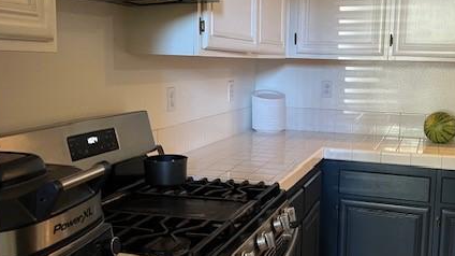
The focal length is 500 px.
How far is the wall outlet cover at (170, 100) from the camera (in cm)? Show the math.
Edges: (171, 86), (170, 111)
Actual span ~ 10.6 cm
Span in pixels = sqrt((171 - 170)**2 + (111 - 86)**2) = 25 px
Depth = focal length * actual span / span in pixels = 500 * 10.6 / 25 = 212.0 cm
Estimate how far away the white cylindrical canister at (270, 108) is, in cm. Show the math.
Edges: (268, 89), (268, 132)
Actual span ~ 25.5 cm
Span in pixels = 132 - 89 = 43 px
Depth = focal length * actual span / span in pixels = 500 * 25.5 / 43 = 296.5 cm
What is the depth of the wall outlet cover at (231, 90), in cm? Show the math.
Edges: (230, 79), (230, 101)
Actual span ~ 12.3 cm
Span in pixels = 101 - 79 = 22 px
Depth = focal length * actual span / span in pixels = 500 * 12.3 / 22 = 279.5 cm
